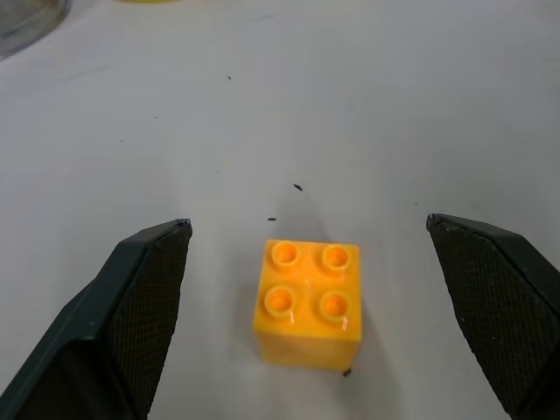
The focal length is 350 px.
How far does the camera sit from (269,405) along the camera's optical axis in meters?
0.122

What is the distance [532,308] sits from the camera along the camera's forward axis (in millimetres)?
61

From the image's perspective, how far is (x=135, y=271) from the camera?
6.7 centimetres

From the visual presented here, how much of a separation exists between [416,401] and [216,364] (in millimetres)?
72

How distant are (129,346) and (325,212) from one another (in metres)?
0.127

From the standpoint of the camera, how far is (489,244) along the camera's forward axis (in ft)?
0.242

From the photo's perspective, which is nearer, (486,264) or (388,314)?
(486,264)

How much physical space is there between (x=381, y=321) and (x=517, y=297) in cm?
7.8

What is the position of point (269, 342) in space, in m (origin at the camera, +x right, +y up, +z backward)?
(-0.004, -0.044, -0.116)

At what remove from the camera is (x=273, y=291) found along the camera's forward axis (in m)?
0.111

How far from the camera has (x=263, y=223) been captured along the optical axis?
6.87 inches

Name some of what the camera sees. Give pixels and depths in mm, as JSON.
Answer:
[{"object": "orange cube", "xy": [309, 304], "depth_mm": 112}]

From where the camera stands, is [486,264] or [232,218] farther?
[232,218]

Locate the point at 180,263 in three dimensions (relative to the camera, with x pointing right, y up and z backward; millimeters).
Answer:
(-27, -14, -94)

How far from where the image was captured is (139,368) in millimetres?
65

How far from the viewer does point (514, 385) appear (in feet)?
0.214

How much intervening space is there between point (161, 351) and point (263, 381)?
0.064 metres

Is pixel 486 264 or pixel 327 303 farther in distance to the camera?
pixel 327 303
